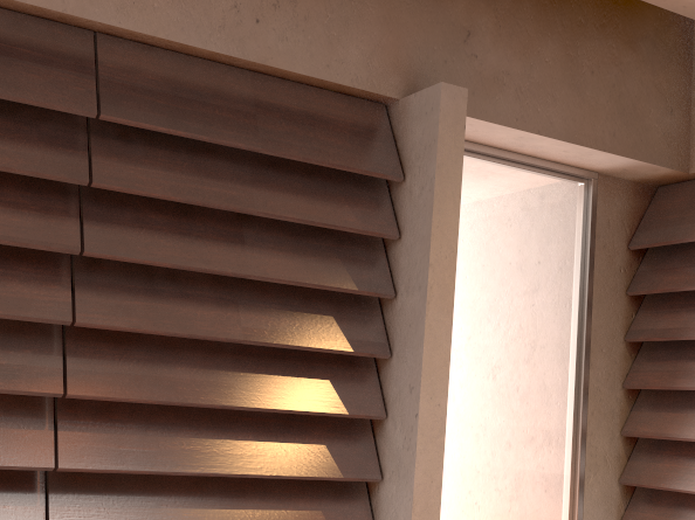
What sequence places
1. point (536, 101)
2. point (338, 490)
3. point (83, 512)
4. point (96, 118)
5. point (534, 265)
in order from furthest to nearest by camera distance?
point (534, 265) → point (536, 101) → point (338, 490) → point (96, 118) → point (83, 512)

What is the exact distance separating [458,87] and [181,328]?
3.73 ft

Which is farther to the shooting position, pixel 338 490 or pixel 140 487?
pixel 338 490

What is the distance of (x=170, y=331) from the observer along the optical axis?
2906 millimetres

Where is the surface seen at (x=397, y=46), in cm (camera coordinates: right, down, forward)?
(17, -71, 345)

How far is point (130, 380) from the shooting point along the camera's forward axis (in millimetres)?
2869

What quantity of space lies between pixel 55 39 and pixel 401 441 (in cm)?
153

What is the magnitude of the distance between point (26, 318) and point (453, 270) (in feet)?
4.07

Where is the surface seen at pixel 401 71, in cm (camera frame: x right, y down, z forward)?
(18, -63, 345)

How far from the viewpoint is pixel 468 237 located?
3.87m

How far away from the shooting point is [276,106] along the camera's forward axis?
10.6 feet

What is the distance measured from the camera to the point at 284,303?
3.16 metres

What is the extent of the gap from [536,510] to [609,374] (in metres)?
0.62

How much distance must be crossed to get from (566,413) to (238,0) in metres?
2.01

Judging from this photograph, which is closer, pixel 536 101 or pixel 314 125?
pixel 314 125

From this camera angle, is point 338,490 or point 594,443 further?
point 594,443

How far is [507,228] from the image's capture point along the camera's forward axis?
3.96 meters

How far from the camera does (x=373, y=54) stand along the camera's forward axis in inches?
134

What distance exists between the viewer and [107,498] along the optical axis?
284cm

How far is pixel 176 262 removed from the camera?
116 inches

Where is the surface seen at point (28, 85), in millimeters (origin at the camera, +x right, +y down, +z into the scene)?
(-844, -463, 2807)

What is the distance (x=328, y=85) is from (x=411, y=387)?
1009 mm

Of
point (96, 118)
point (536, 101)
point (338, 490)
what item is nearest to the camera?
point (96, 118)
